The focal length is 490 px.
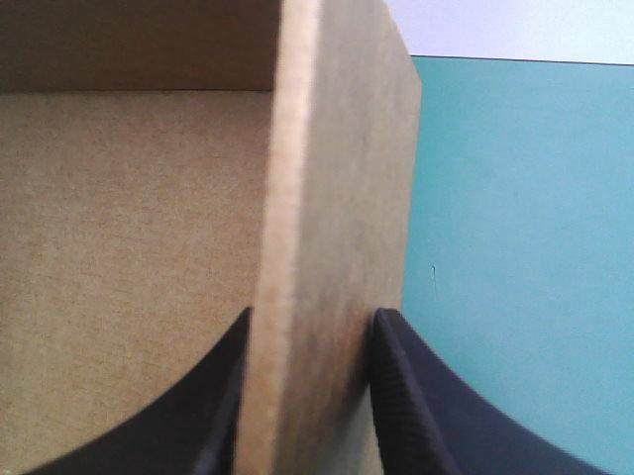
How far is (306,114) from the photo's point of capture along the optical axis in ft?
0.23

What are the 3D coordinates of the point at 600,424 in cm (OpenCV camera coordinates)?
(17.5, 12.9, 30.4)

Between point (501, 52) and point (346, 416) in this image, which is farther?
point (501, 52)

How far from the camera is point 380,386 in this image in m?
0.11

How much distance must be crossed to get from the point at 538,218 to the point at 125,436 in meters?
0.37

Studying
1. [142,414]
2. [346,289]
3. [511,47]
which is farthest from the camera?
[511,47]

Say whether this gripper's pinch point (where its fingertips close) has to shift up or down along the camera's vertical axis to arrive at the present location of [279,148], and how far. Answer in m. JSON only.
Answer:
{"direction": "up", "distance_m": 0.042}

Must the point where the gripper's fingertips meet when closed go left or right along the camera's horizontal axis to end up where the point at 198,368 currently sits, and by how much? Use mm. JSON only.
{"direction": "left", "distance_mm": 23}

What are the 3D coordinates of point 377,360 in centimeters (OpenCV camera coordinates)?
(1.4, 3.2, 10.9)

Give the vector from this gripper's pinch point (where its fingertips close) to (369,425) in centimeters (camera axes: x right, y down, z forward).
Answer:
(1.3, 2.5, 1.0)

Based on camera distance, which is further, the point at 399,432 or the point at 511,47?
the point at 511,47

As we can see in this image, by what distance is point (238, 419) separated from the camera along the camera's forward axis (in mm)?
79

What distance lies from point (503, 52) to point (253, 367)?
46.3 cm

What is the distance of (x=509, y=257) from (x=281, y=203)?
0.34 meters

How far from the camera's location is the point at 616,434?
0.30 m

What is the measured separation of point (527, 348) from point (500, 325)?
0.02m

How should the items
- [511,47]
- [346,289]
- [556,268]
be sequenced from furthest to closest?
[511,47] → [556,268] → [346,289]

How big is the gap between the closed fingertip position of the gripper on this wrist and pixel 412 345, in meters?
0.03

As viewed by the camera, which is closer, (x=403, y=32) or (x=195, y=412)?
(x=195, y=412)

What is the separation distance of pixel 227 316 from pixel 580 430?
0.25 metres

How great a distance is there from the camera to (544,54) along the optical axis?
0.44 metres

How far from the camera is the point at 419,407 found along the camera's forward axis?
7.8 centimetres

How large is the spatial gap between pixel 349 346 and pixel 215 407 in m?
0.04

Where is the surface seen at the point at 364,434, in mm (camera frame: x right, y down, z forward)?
(12, 57, 128)

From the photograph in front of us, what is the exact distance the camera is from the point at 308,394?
81 mm

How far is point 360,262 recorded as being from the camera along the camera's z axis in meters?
0.11

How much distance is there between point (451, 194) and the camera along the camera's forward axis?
407mm
